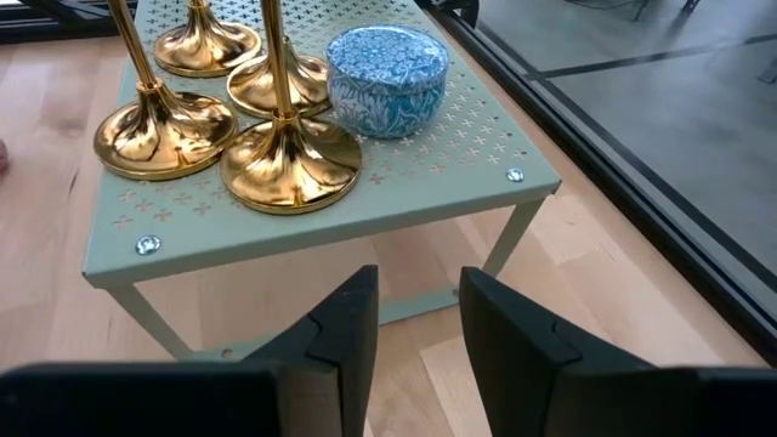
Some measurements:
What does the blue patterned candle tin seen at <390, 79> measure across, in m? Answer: 0.059 m.
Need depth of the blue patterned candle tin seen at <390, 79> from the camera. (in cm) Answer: 18.3 cm.
